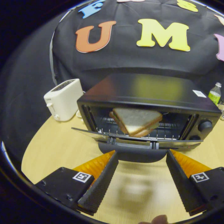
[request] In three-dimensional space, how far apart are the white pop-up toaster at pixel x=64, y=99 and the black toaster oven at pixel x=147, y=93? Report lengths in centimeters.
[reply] 34.9
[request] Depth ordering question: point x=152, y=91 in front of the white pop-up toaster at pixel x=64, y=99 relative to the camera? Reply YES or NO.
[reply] YES.
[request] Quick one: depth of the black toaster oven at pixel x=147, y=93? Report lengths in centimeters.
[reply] 20.0
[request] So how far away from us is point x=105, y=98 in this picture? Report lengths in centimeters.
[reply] 19.8
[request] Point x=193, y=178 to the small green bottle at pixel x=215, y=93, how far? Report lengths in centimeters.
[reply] 44.5
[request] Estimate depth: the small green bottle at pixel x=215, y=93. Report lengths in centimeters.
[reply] 24.5
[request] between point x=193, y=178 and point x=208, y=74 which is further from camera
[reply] point x=208, y=74
